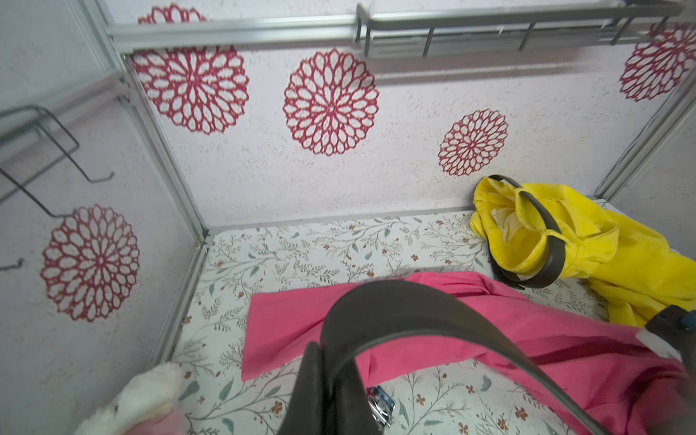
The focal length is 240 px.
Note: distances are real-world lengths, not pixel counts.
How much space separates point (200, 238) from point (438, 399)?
0.643 meters

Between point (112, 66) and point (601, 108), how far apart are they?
102.9 cm

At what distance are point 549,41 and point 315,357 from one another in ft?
1.729

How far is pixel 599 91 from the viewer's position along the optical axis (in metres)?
0.550

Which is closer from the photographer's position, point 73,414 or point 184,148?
point 73,414

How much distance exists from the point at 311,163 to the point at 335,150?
2.70 inches

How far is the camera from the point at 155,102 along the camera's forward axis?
494 millimetres

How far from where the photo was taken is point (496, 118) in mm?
568

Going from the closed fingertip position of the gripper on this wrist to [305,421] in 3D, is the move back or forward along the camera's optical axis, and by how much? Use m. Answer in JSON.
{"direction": "back", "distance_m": 0.037}

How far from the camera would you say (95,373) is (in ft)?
1.188

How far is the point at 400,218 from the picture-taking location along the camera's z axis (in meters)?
0.662

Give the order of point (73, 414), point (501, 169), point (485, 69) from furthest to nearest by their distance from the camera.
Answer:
1. point (501, 169)
2. point (485, 69)
3. point (73, 414)

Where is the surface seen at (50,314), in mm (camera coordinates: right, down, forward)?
(-356, 119, 308)

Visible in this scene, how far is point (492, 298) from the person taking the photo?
42.0cm

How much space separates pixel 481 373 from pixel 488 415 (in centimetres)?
5.3

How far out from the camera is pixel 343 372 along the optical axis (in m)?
0.074

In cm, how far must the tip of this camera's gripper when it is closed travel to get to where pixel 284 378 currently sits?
37.5

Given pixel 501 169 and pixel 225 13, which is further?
pixel 501 169

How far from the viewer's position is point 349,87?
0.503 m

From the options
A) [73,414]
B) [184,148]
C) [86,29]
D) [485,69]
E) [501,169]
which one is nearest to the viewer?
[73,414]

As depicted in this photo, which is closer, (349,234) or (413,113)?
(413,113)

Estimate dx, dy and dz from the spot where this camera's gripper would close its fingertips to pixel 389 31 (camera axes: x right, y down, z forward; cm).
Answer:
(8.1, -29.1, 24.5)

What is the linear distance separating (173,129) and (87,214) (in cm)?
23.7

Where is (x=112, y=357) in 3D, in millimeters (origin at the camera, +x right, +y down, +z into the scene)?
(-353, 216, 394)

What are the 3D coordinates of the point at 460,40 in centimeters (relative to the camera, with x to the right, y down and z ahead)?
(19.2, -24.4, 36.0)

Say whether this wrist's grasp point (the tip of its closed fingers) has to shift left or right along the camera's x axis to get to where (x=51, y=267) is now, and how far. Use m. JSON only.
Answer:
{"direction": "left", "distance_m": 0.361}

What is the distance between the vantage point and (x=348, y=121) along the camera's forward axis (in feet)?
1.791
